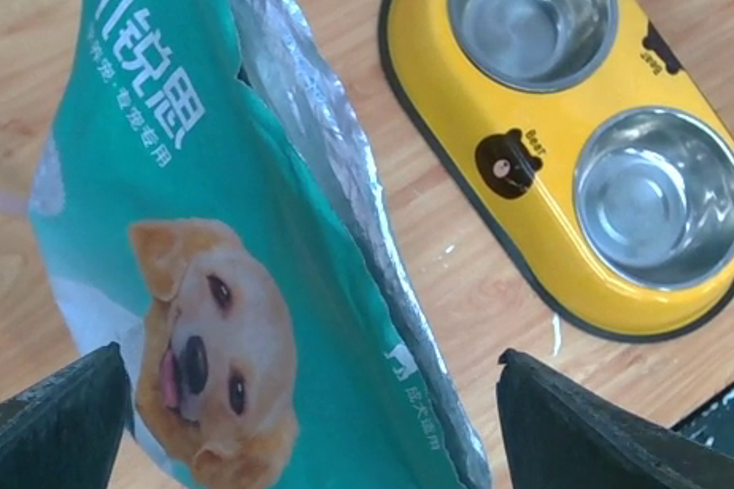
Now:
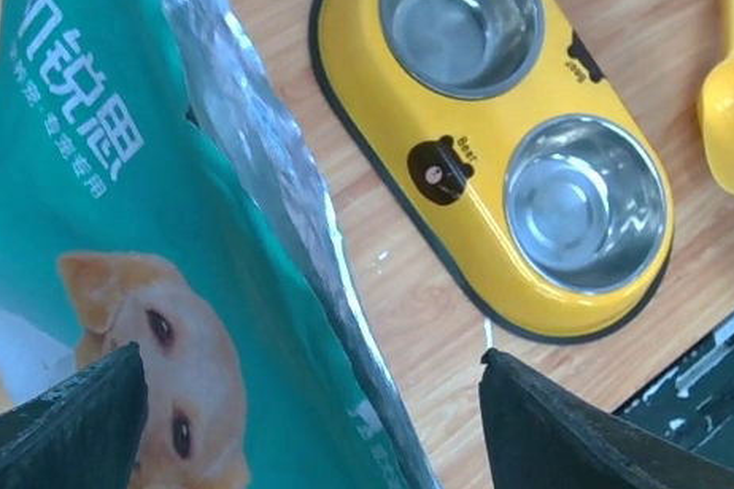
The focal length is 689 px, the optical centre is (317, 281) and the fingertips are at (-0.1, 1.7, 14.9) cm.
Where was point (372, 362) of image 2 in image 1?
[410, 310]
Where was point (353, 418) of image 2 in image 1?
[389, 360]
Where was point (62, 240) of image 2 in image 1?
[132, 210]
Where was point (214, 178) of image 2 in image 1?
[263, 133]
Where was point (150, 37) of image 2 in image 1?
[208, 7]
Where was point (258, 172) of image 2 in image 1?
[304, 129]
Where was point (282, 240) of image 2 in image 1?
[325, 192]
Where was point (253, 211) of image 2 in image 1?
[299, 165]
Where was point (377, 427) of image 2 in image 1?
[412, 369]
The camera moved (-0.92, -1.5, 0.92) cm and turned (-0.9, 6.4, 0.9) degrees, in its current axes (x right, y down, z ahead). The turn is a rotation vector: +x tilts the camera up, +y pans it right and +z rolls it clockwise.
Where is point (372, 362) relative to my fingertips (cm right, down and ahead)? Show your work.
In image 1: (410, 310)
Lens distortion: small
Without the rotation = (410, 310) rotated by (0.9, -6.4, -0.9) degrees = (333, 298)
Parallax in y = 298 - 362 = -64 px
Pixels from centre = 298 - 281 = 17 px
Depth = (focal length × move down - pixels from centre × move ahead) / parallax = (689 × (-1.5) - 17 × 0.92) / (-64) = (-1033.5 - 15.64) / (-64) = -1049.14 / (-64) = 16.4 cm
Right of the camera = (x - centre x) × depth / focal length = (372 - 317) × 16.4 / 689 = 1.3 cm
Down from the camera = (y - centre y) × depth / focal length = (362 - 281) × 16.4 / 689 = 1.9 cm
Offset = (right, down, depth) - fingertips = (1.3, 1.9, 16.4) - (-0.1, 1.7, 14.9) = (1.4, 0.2, 1.5) cm
Is that point where the fingertips would close? maybe
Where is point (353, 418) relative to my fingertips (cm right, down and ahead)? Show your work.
In image 1: (389, 360)
Lens distortion: small
Without the rotation = (389, 360) rotated by (0.9, -6.4, -0.9) degrees = (313, 348)
Parallax in y = 348 - 418 = -70 px
Pixels from centre = 348 - 281 = 67 px
Depth = (focal length × move down - pixels from centre × move ahead) / parallax = (689 × (-1.5) - 67 × 0.92) / (-70) = (-1033.5 - 61.64) / (-70) = -1095.14 / (-70) = 15.6 cm
Right of the camera = (x - centre x) × depth / focal length = (353 - 317) × 15.6 / 689 = 0.8 cm
Down from the camera = (y - centre y) × depth / focal length = (418 - 281) × 15.6 / 689 = 3.1 cm
Offset = (right, down, depth) - fingertips = (0.8, 3.1, 15.6) - (-0.1, 1.7, 14.9) = (0.9, 1.4, 0.7) cm
Is that point where the fingertips would close? maybe
